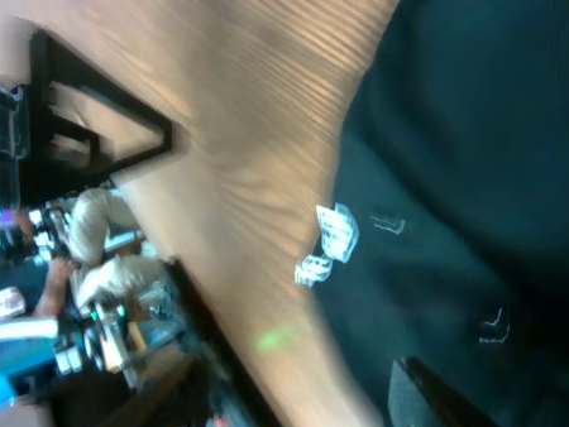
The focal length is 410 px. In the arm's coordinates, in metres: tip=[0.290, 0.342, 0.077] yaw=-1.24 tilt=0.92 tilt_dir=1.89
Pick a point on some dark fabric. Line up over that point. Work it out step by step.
Dark fabric: at (525, 132)
Spot straight below the gripper: (494, 266)
Offset right in the image ≈ 0.000 m
Offset up in the image ≈ 0.046 m
Image right, in the arm's axes = (cos(yaw), sin(yaw)) = (cos(-1.24), sin(-1.24)) = (0.325, -0.946)
Image up, in the arm's axes = (-sin(yaw), cos(yaw)) = (0.946, 0.325)
Move = offset right × image right + offset up × image up = 0.000 × (0.325, -0.946) + 0.046 × (0.946, 0.325) = (0.044, 0.015) m
Goal = tip + move = (0.290, 0.342) + (0.044, 0.015) = (0.334, 0.357) m
Distance to move = √(0.044² + 0.015²) = 0.046 m
Already lined up (within 0.02 m)? 0.046 ≥ 0.02, so no
